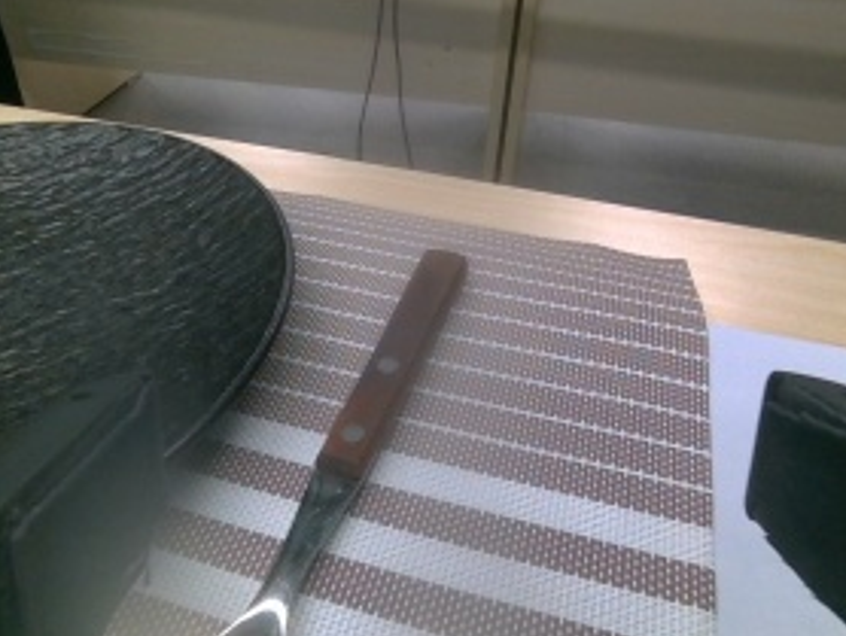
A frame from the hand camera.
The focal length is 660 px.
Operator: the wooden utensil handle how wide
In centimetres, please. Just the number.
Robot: 1.4
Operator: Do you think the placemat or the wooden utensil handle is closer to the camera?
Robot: placemat
